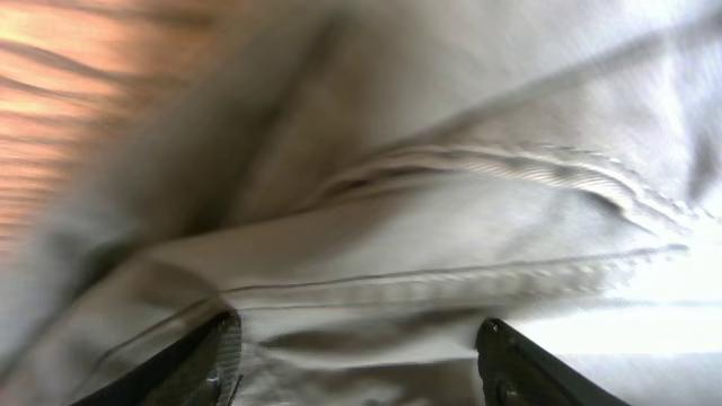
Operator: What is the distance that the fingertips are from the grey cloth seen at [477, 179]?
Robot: Estimated at 5.0 cm.
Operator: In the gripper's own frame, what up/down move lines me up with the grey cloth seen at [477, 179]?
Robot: You'd move 3.7 cm up.
